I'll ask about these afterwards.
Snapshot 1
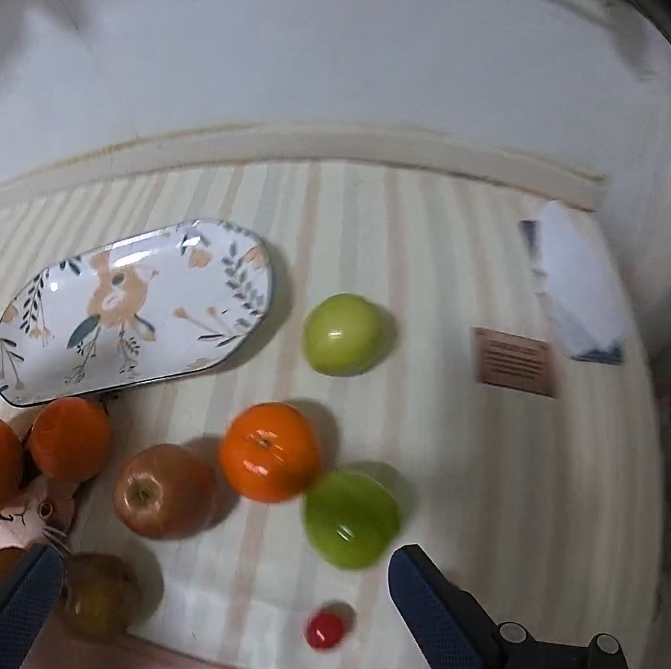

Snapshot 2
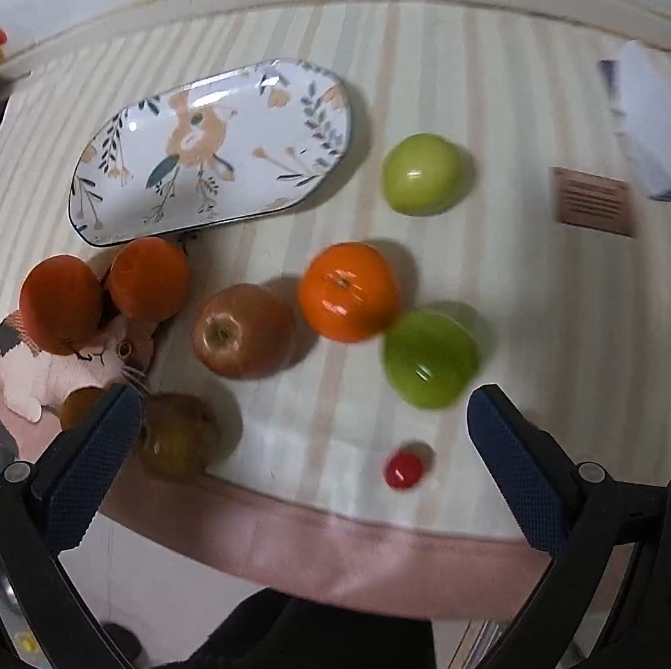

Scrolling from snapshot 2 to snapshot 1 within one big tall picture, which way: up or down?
up
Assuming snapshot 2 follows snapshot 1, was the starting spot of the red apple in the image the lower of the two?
yes
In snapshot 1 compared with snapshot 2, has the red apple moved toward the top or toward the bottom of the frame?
toward the bottom
